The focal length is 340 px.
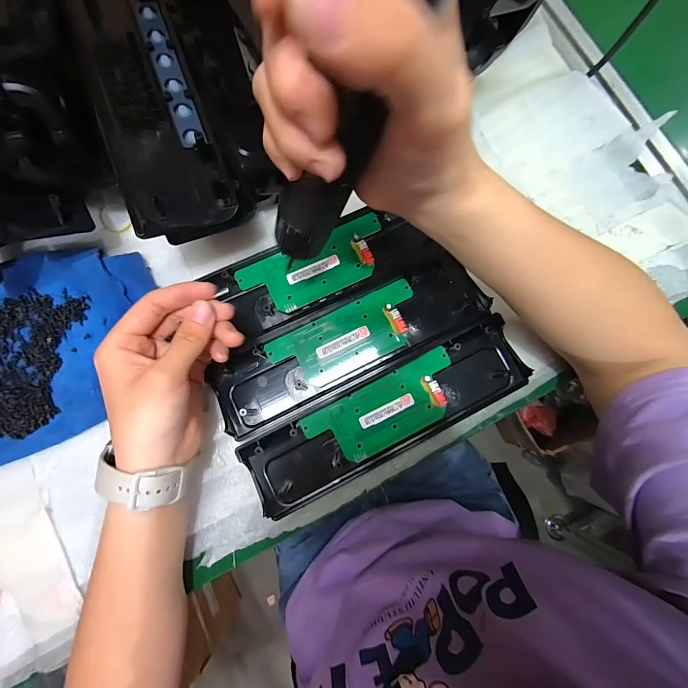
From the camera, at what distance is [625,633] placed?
176 millimetres

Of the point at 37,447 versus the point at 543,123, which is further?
the point at 543,123

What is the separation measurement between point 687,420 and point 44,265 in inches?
19.55

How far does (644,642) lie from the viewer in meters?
0.168

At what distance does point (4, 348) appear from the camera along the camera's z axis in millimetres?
295

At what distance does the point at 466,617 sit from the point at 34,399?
1.238 ft

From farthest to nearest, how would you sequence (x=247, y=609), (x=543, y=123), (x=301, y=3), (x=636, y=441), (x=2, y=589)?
(x=247, y=609), (x=543, y=123), (x=2, y=589), (x=636, y=441), (x=301, y=3)

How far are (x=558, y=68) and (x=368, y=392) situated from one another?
389 mm

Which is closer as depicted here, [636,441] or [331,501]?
[636,441]

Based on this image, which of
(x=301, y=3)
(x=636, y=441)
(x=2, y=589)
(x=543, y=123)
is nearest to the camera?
(x=301, y=3)

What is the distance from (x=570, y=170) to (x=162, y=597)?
1.644 feet

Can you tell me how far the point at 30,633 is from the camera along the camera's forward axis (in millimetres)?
267

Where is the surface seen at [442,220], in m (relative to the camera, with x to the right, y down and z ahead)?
(0.049, -0.062, 0.170)

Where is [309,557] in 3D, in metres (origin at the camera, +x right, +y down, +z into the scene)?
(-0.043, 0.267, 0.424)

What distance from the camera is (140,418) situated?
8.05 inches

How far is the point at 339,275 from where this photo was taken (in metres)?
0.305

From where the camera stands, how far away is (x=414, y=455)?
29.5cm

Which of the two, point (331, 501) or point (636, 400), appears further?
point (331, 501)

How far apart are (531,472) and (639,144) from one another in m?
0.964

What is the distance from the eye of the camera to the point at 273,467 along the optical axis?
0.939 feet

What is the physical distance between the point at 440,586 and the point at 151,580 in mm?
208

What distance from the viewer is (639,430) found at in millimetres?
217

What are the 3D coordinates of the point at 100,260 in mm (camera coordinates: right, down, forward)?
(-211, -72, 294)
